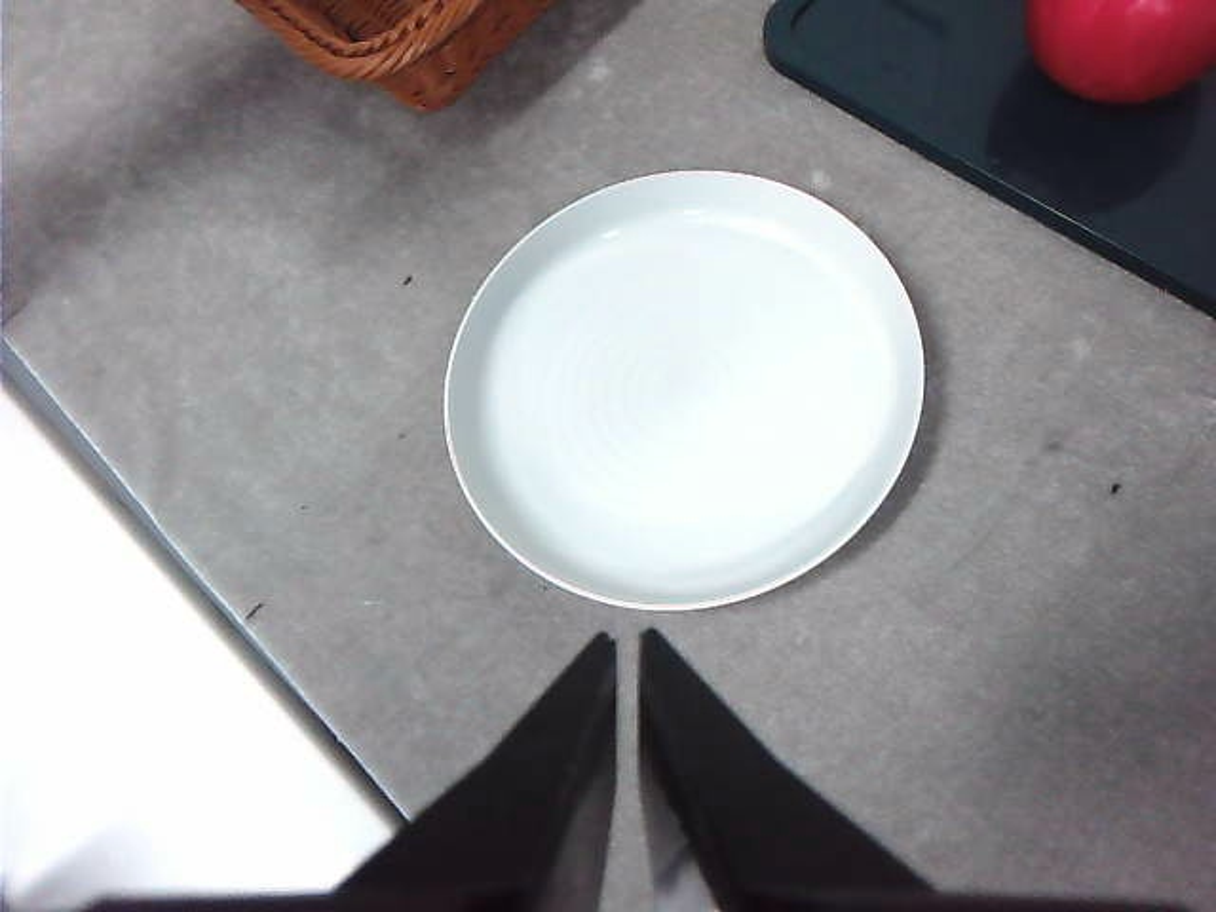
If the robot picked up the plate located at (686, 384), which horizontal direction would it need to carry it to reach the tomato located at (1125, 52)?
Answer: Right.
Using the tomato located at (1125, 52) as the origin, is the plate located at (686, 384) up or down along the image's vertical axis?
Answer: Down.
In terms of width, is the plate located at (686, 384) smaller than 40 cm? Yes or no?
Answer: Yes.
